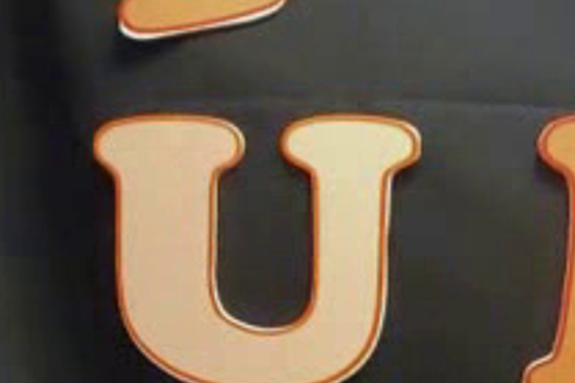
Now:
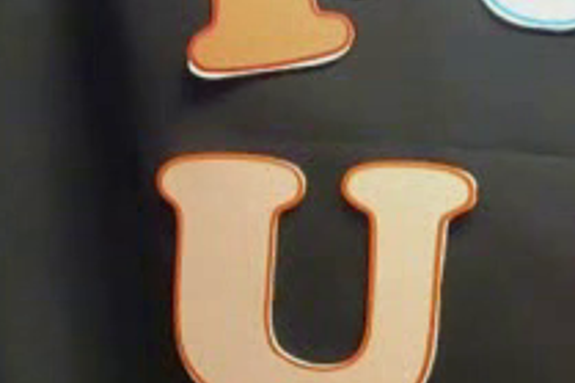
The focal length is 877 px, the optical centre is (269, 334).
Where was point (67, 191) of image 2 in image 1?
[3, 162]
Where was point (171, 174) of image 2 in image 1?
[108, 139]
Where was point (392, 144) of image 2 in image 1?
[332, 99]
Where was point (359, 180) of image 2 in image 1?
[299, 137]
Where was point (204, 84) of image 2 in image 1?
[137, 44]
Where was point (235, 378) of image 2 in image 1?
[182, 346]
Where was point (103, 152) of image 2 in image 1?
[38, 121]
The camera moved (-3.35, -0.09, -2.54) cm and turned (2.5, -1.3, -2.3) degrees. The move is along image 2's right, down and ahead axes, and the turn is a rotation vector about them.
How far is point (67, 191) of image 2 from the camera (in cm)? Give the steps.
Match in image 1: (3, 162)
Lens distortion: too large to triangulate
Depth ≈ 94.9 cm
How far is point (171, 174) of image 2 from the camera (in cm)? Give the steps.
Match in image 1: (108, 139)
Lens distortion: too large to triangulate
Depth ≈ 90.4 cm
